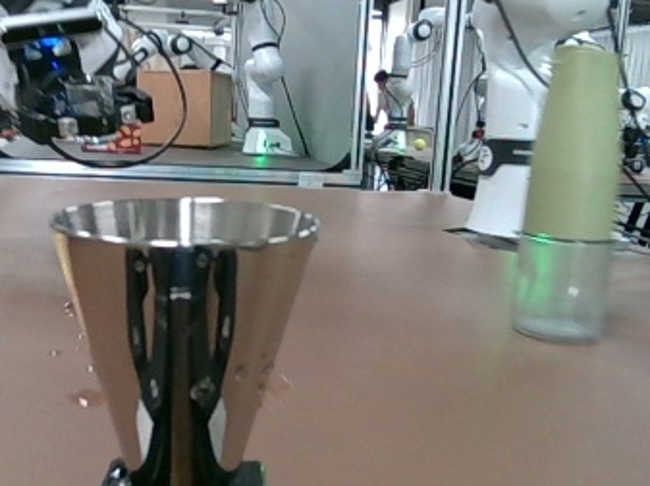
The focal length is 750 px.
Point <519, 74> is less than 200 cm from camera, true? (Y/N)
Y
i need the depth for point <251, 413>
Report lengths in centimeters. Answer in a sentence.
That's 12.8 cm.
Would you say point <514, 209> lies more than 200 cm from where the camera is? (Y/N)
N
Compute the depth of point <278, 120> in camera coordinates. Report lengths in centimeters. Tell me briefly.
Estimated at 300.7 cm.
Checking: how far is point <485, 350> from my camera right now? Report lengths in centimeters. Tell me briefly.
58.9 cm.
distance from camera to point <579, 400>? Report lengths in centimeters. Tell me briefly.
Somewhere near 49.9 cm.
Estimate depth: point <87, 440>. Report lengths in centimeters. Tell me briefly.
Approximately 37.1 cm.
